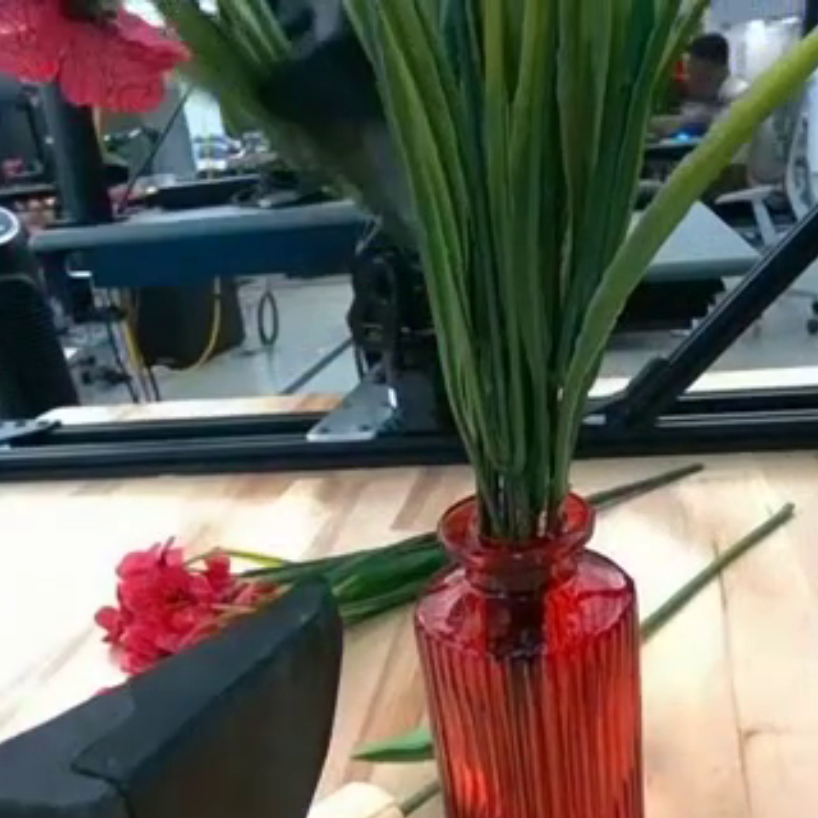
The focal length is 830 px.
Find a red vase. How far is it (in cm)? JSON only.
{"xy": [525, 614], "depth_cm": 17.3}
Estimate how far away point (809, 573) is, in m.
0.40
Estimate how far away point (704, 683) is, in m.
0.33
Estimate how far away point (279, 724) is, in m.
0.09
